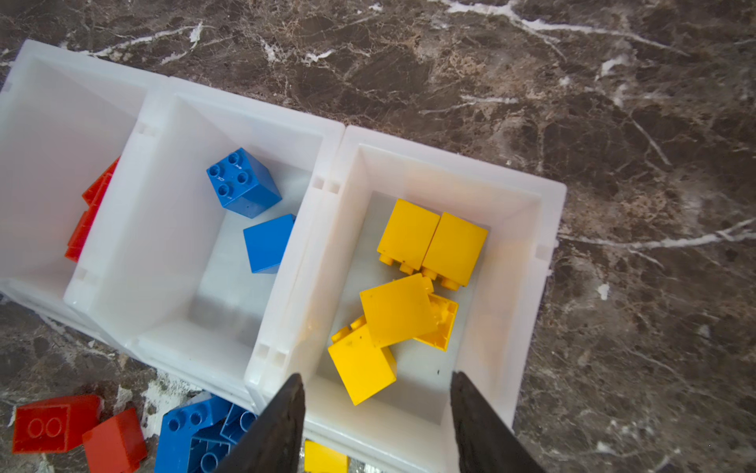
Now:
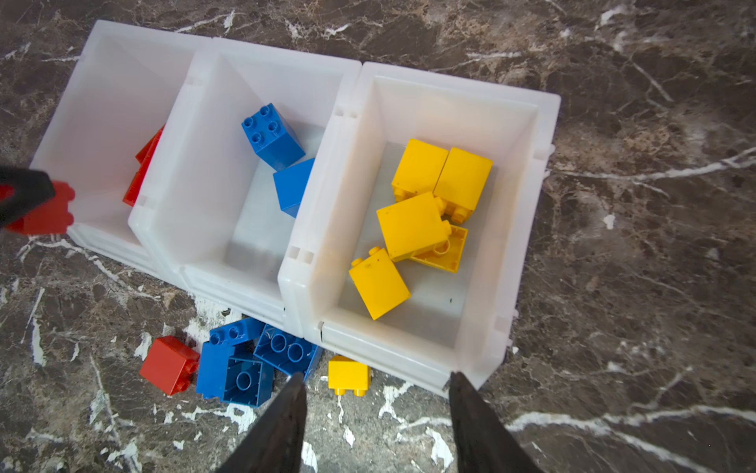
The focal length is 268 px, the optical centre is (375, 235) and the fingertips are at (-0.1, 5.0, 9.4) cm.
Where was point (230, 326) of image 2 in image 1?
[193, 409]
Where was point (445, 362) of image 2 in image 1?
[431, 459]
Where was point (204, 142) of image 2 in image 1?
[160, 198]
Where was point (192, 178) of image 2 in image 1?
[145, 242]
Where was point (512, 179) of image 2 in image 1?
[510, 256]
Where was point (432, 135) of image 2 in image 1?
[422, 195]
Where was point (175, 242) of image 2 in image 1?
[124, 315]
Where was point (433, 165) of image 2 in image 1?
[422, 233]
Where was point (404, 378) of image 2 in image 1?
[388, 468]
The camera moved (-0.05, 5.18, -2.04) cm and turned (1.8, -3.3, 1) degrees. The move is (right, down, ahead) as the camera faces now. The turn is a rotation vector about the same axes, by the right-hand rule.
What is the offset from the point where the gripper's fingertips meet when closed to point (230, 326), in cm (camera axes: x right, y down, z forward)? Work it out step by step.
Match in image 1: (193, 409)
Lens distortion: small
With the camera's turn undone = (193, 409) rotated by (-1.8, 3.3, -1) degrees = (214, 418)
Disparity in y = 418 - 326 = 92 px
Pixels from centre = 418 - 235 = 183 px
Depth = (focal length * move down - pixels from centre * move ahead) / disparity = (268 * 5.18 - 183 * (-2.04)) / 92 = (1388.24 - (-373.32)) / 92 = 1761.56 / 92 = 19.1 cm
Right of the camera: about -10.4 cm
Down from the camera: about 6.1 cm
From the fingertips = (right, down, depth) - fingertips = (-10.4, 6.1, 19.1) - (-0.1, 5.0, 9.4) = (-10.3, 1.1, 9.7) cm
Between the fingers? no
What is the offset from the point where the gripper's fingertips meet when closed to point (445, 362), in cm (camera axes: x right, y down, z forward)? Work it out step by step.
Match in image 1: (431, 459)
Lens distortion: small
With the camera's turn undone = (431, 459) rotated by (-1.8, 3.3, -1) degrees = (453, 476)
Disparity in y = 476 - 362 = 114 px
Pixels from centre = 476 - 235 = 241 px
Depth = (focal length * move down - pixels from centre * move ahead) / disparity = (268 * 5.18 - 241 * (-2.04)) / 114 = (1388.24 - (-491.64)) / 114 = 1879.88 / 114 = 16.5 cm
Right of the camera: about 4.3 cm
Down from the camera: about 7.3 cm
From the fingertips = (right, down, depth) - fingertips = (4.3, 7.3, 16.5) - (-0.1, 5.0, 9.4) = (4.4, 2.3, 7.1) cm
Between the fingers? no
